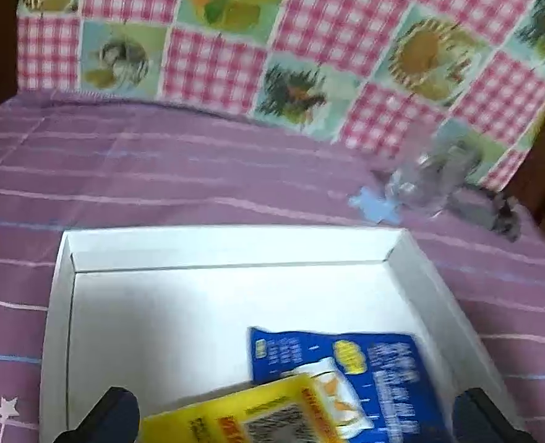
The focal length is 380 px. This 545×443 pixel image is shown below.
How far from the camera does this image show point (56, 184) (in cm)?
33.4

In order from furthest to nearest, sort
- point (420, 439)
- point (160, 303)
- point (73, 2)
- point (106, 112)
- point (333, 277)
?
point (106, 112) → point (73, 2) → point (333, 277) → point (160, 303) → point (420, 439)

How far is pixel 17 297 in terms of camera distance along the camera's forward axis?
0.741 feet

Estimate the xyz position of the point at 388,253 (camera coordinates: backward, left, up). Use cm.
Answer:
(-32.8, -10.3, -2.7)

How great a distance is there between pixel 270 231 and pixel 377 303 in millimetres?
105

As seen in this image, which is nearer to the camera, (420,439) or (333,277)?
(420,439)

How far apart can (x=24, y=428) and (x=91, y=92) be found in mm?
445

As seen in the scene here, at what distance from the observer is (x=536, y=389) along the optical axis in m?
0.249

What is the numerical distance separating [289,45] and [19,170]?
335 millimetres

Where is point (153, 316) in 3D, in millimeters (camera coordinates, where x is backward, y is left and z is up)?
(-239, 80, -61)

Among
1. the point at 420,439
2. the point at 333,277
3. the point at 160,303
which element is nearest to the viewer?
the point at 420,439

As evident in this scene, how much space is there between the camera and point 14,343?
0.648 ft

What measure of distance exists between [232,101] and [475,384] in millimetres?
429

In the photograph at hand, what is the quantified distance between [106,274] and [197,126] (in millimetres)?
268

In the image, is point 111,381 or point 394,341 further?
point 394,341

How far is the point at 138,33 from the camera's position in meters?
0.418

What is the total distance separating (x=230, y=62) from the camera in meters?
0.446

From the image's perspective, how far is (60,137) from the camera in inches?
15.85

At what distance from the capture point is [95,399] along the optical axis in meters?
0.184

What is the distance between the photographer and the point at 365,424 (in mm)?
199

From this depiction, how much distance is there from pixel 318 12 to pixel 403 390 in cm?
39.1

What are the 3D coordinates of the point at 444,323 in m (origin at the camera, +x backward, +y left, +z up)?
(-0.257, -0.130, -0.074)
